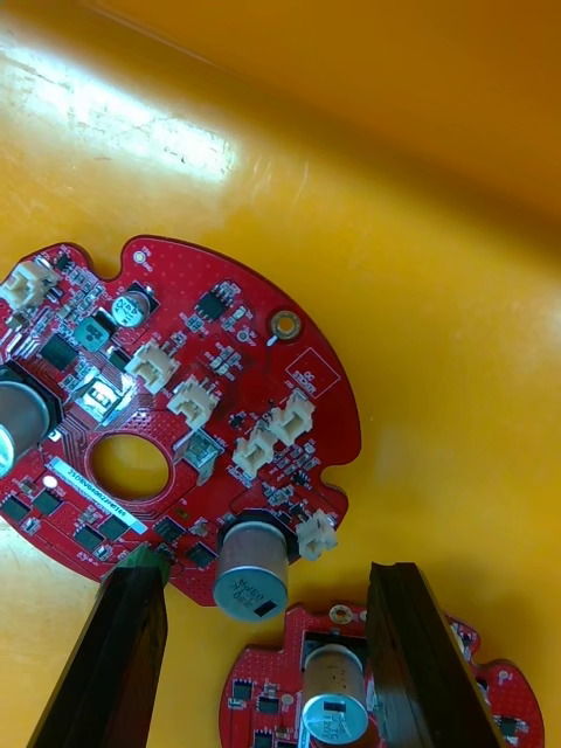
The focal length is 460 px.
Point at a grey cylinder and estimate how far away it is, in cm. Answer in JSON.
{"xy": [251, 573], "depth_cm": 10.2}
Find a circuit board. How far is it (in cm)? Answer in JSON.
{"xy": [239, 395], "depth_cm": 10.8}
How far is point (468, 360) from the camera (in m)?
0.11
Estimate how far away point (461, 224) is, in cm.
10.4
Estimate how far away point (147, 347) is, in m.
0.10
